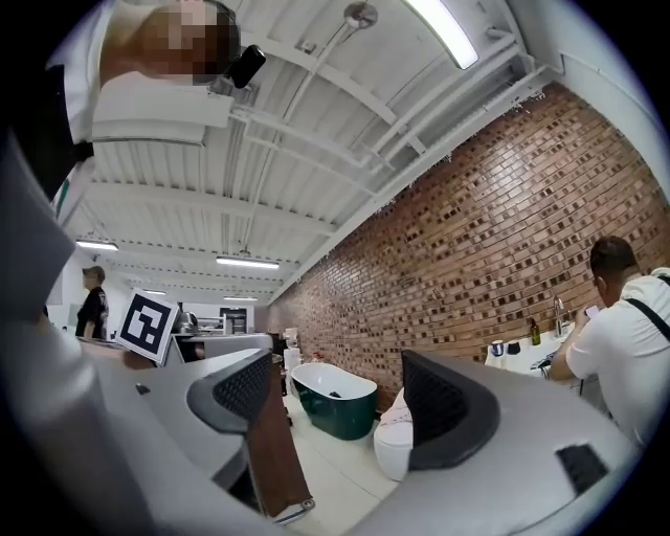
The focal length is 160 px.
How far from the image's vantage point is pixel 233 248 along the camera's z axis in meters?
2.919

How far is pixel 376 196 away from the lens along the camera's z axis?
1717 millimetres

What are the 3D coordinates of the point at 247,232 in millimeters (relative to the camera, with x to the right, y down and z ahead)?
(-1494, -619, 2365)

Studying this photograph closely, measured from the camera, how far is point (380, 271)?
1.745 m

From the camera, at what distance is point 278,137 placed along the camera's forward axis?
47.85 inches

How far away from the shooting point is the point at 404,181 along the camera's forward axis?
1.509 metres

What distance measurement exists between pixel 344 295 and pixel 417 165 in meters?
1.802

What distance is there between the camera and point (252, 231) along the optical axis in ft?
8.418

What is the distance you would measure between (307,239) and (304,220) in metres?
0.694

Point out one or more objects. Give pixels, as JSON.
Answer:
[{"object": "brown bag", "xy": [275, 449]}]

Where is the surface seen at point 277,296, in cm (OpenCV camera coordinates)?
(-205.3, 89.8, 515.4)

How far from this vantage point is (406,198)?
1.527 m

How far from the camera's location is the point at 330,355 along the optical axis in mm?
2333

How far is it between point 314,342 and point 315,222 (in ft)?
7.070

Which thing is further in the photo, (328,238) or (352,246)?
(328,238)

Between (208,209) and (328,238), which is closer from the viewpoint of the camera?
(208,209)

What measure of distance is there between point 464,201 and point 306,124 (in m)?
1.580

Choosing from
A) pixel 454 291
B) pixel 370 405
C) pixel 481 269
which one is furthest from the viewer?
pixel 370 405
